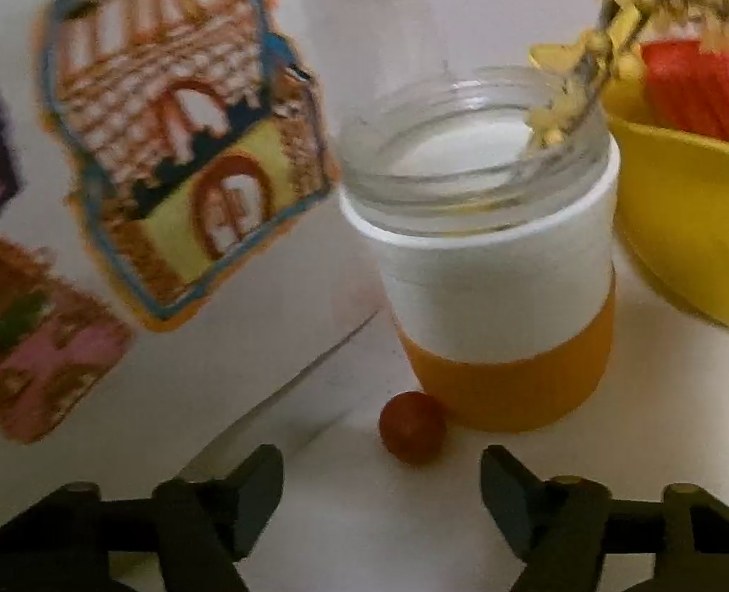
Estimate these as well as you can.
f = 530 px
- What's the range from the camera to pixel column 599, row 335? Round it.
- 17 cm.
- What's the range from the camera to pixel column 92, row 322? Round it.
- 14 cm.
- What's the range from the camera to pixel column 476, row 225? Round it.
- 13 cm.
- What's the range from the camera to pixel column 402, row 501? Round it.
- 18 cm.
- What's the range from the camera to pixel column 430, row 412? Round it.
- 18 cm.
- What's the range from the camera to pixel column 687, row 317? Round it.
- 20 cm.
